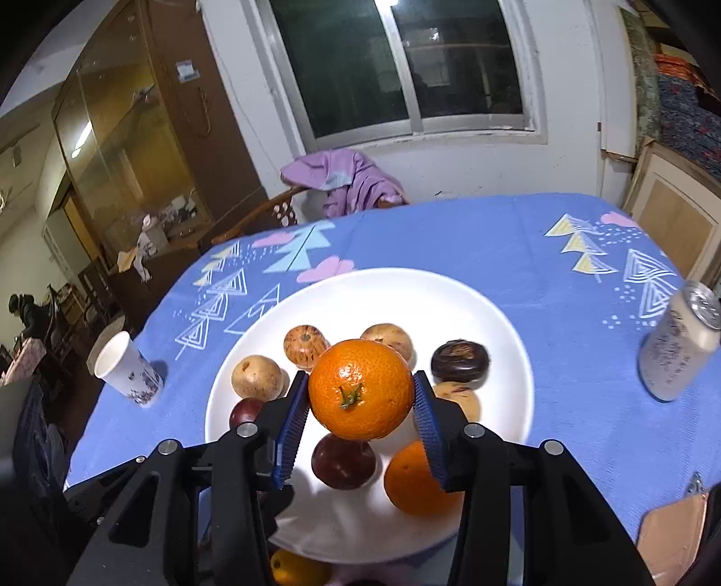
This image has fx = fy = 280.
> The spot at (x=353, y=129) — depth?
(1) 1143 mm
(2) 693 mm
1
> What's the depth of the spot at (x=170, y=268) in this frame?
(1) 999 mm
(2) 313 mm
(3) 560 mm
1
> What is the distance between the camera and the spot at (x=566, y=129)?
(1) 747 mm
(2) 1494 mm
1
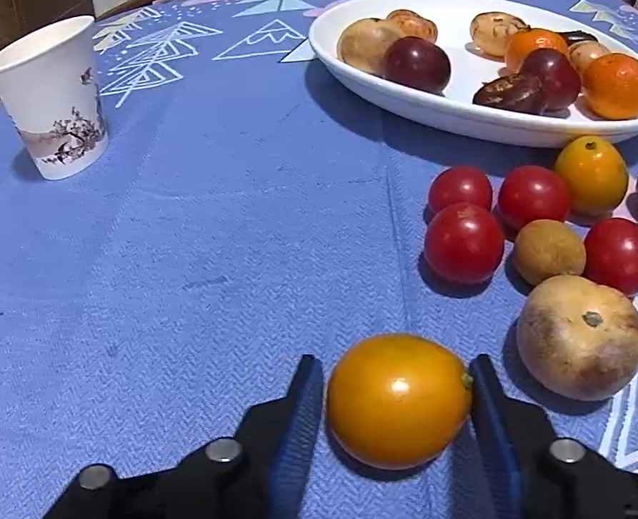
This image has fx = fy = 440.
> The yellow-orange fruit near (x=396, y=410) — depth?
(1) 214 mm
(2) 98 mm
2
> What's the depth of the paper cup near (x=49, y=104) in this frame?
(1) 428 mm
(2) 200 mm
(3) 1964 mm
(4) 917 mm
2
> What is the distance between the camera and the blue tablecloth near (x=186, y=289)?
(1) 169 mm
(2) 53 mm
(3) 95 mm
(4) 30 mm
1
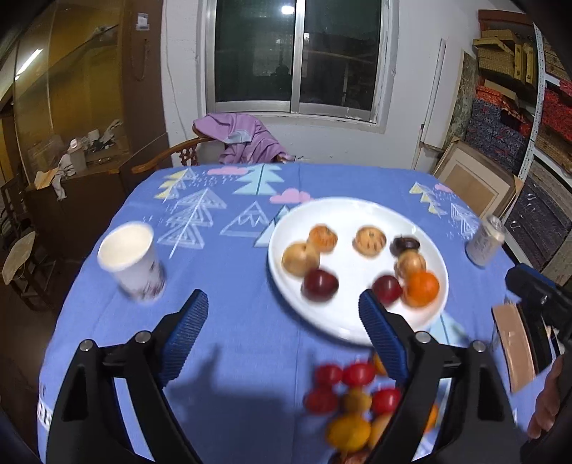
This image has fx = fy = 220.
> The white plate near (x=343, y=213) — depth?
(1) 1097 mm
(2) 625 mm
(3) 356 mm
3
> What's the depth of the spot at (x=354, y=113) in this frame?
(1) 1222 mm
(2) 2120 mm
1
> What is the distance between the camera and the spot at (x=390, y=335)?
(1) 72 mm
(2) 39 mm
1
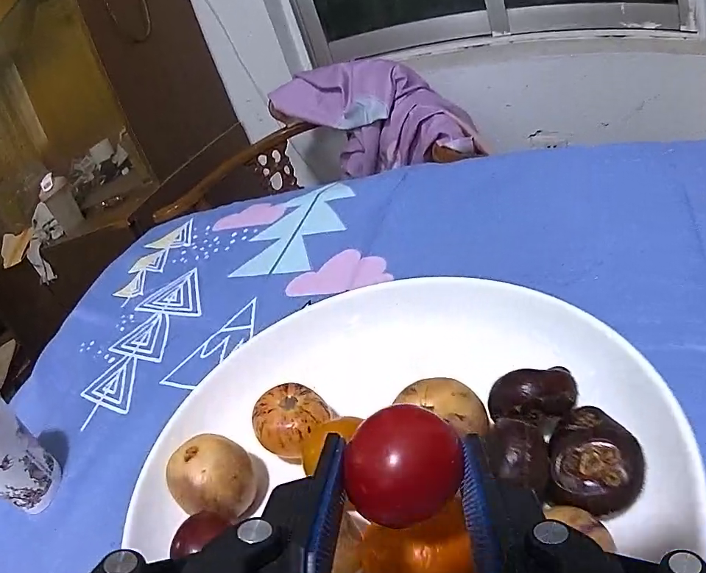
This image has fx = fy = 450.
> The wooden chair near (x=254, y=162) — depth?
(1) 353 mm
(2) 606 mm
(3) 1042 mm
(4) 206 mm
3
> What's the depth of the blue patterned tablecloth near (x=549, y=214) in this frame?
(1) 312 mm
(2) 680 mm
1
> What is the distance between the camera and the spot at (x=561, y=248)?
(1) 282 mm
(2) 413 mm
1
